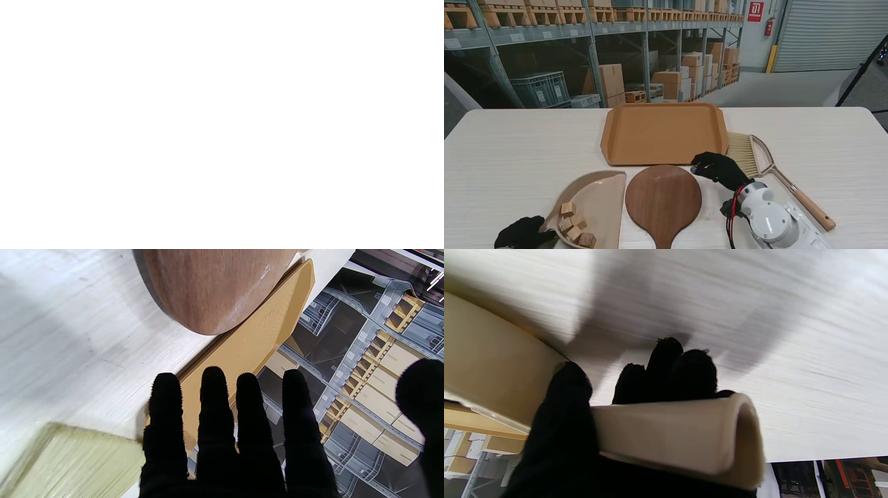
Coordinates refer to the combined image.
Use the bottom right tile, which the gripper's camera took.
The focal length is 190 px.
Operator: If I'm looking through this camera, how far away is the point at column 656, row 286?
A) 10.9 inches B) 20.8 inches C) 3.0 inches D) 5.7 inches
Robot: C
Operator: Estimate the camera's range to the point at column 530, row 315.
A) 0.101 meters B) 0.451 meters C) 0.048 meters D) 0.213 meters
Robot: A
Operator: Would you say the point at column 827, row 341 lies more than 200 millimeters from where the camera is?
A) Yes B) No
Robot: B
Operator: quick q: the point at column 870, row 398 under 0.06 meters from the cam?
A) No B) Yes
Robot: A
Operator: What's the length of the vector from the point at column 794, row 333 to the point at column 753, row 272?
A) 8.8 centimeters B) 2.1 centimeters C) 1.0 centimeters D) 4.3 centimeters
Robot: D
